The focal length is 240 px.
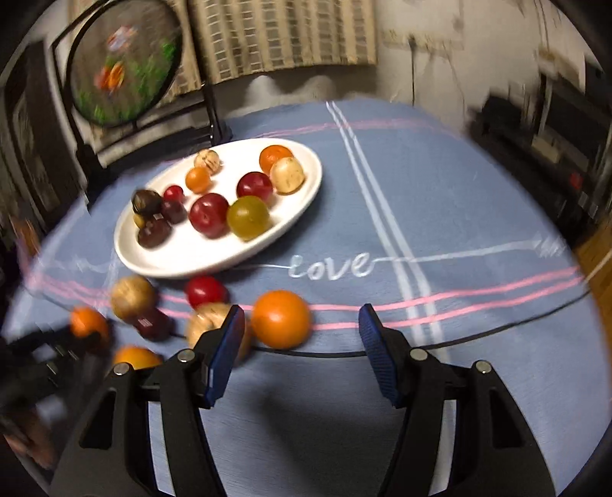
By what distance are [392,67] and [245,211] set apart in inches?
40.18

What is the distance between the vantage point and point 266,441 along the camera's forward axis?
104mm

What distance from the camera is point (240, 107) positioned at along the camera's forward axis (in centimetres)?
89.8

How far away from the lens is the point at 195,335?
134mm

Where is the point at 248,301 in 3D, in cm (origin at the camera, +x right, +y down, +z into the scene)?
(-4.2, 4.0, 17.5)

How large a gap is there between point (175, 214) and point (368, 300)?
218mm

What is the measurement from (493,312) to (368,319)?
10.6 cm

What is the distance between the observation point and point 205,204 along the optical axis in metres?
0.20

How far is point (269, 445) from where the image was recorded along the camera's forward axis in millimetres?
102

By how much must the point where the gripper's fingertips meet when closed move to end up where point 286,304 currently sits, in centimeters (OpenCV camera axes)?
(-1.1, -0.4, 0.7)

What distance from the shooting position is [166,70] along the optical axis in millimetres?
271

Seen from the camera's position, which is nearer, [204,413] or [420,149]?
[204,413]

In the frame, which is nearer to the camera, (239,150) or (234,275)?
(234,275)

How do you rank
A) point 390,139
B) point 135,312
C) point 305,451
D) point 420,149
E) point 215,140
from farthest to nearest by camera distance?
1. point 215,140
2. point 390,139
3. point 420,149
4. point 135,312
5. point 305,451

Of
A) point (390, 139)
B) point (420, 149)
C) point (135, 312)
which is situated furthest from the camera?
point (390, 139)

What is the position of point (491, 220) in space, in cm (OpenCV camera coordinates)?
(19.1, -2.9, 18.0)

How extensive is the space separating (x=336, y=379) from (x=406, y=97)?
110.3 centimetres

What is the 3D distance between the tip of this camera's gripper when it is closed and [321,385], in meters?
0.05

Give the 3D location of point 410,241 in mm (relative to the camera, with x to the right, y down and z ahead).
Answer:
(91, -7, 184)

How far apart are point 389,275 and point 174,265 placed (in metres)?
0.19

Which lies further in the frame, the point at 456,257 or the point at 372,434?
the point at 456,257

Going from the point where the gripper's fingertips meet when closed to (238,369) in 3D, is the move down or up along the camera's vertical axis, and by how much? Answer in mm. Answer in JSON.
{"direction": "down", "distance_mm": 44}

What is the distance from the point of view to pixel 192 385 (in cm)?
6.3

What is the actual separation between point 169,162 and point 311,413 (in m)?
0.49

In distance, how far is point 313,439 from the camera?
0.10 meters

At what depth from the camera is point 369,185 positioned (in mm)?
242

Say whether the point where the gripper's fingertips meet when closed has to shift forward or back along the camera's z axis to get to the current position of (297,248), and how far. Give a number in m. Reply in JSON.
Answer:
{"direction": "forward", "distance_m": 0.073}
